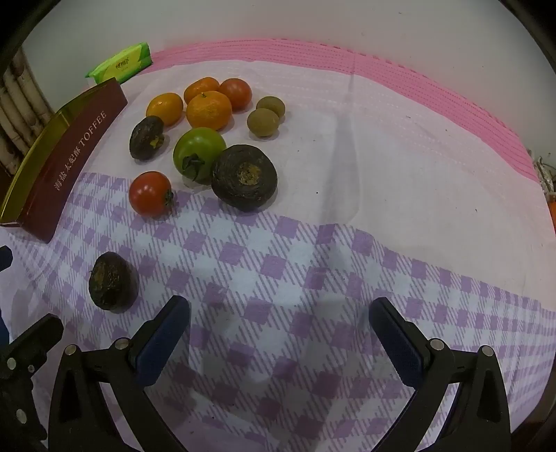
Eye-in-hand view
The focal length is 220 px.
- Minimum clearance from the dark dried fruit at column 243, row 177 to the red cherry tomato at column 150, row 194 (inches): 1.2 inches
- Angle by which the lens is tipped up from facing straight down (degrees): 26 deg
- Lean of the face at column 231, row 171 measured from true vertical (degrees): 66 deg
